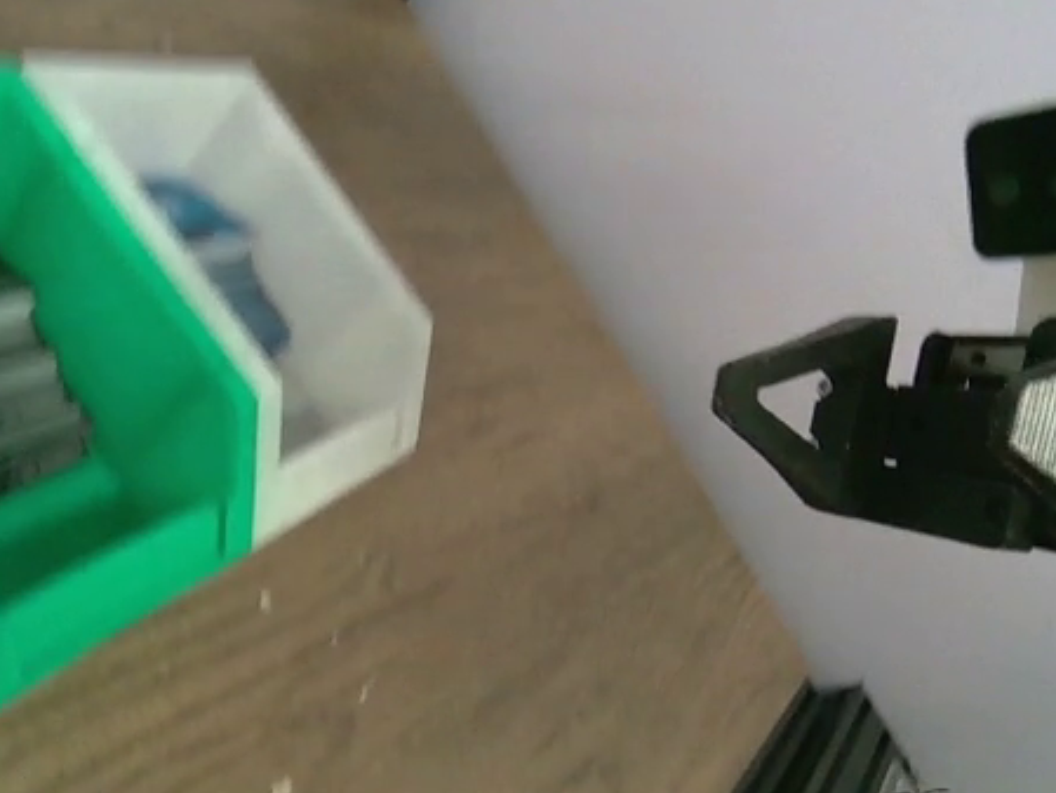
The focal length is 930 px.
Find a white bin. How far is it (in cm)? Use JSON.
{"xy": [203, 121], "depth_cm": 40.6}
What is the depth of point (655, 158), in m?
0.750
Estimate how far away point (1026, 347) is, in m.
0.264
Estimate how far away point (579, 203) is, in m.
0.792
